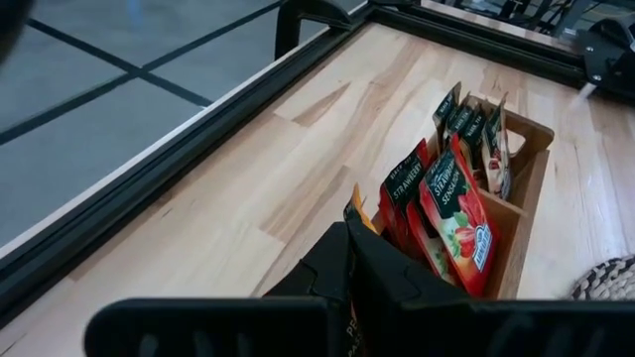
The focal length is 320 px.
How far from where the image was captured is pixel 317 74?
0.362m

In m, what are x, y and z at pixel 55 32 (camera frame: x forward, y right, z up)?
(1.911, -1.586, 0.899)

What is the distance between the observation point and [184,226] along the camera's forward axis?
211 millimetres

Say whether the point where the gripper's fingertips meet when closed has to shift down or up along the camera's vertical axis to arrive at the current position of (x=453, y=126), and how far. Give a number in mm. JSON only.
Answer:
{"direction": "up", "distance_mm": 56}

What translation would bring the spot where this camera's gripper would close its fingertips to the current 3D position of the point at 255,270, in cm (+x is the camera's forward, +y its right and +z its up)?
(8.8, -4.9, -3.5)

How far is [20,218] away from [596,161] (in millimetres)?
1492

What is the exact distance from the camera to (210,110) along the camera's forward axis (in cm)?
27.1

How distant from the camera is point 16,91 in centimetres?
149.8

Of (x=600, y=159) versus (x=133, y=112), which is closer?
(x=600, y=159)

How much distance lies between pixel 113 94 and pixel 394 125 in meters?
1.705

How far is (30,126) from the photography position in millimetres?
1359

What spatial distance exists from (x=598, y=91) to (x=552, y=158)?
0.197 metres

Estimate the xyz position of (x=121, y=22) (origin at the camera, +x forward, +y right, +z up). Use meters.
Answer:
(2.090, -1.299, 1.049)

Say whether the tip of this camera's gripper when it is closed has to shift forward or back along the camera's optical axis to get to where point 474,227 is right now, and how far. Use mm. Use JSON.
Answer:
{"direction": "forward", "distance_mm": 67}

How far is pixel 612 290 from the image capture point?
0.214m

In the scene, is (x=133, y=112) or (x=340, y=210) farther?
(x=133, y=112)

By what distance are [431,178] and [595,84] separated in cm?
38.9

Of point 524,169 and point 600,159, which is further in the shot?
point 600,159

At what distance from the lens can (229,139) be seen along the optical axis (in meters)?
0.273

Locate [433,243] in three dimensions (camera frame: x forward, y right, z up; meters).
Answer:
(0.161, 0.057, -0.031)

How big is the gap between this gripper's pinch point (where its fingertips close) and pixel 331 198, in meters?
0.135

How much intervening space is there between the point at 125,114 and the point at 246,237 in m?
1.567

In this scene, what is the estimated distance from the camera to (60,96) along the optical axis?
1513mm

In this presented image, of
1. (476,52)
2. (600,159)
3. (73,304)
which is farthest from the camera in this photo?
(476,52)

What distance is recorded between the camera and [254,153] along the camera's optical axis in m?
0.266

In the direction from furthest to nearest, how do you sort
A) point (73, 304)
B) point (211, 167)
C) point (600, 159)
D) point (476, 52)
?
point (476, 52) > point (600, 159) > point (211, 167) > point (73, 304)

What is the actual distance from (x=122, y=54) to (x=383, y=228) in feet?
7.113
